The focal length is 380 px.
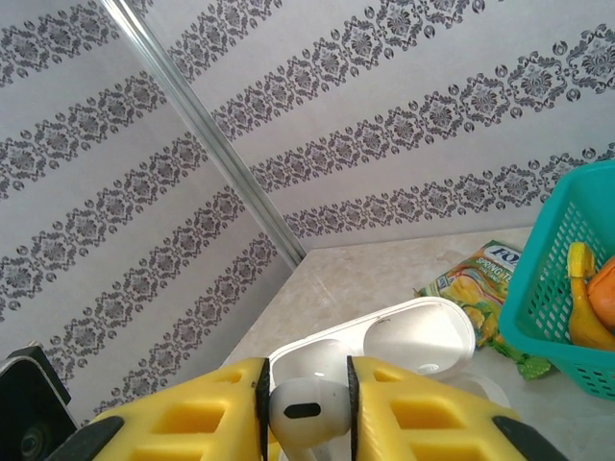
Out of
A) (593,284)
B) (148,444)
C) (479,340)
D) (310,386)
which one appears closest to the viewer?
(148,444)

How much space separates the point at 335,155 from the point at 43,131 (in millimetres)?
480

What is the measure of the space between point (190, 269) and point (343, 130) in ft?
1.31

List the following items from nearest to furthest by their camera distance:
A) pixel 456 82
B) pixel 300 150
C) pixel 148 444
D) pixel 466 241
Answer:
1. pixel 148 444
2. pixel 456 82
3. pixel 466 241
4. pixel 300 150

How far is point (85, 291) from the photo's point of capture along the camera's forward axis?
62.0cm

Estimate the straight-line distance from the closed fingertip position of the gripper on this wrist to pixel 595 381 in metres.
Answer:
0.33

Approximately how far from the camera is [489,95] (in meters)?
0.47

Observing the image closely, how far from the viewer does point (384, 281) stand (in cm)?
64.0

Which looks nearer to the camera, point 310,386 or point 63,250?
point 310,386

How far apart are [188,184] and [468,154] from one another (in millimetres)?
521

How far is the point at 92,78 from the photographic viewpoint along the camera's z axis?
65.8 centimetres

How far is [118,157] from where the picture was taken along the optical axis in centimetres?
67.6

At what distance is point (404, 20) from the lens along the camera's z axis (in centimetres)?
46.9

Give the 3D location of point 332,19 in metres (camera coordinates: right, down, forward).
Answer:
(0.035, -0.296, 0.517)

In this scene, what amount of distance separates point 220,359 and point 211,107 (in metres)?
0.52

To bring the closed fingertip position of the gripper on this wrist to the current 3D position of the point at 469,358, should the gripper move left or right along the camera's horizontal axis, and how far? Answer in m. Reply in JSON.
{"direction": "right", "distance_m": 0.042}

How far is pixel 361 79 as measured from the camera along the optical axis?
0.55m

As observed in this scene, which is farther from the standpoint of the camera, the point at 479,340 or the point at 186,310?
the point at 186,310

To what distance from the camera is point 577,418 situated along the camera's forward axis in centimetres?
32.9

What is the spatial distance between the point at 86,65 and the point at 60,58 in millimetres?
38

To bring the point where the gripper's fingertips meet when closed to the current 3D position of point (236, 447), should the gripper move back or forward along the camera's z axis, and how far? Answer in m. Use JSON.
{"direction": "back", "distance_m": 0.035}

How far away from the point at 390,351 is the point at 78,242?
65.2 cm

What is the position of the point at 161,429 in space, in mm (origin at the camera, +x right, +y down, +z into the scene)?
(-25, 34, 64)

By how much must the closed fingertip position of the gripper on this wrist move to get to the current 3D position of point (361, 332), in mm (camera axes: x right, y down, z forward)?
(15, -8, 13)

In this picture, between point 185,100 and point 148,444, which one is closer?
point 148,444

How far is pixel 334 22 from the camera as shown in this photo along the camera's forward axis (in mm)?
518

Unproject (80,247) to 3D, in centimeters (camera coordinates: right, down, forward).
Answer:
(-37.7, 2.1, 62.1)
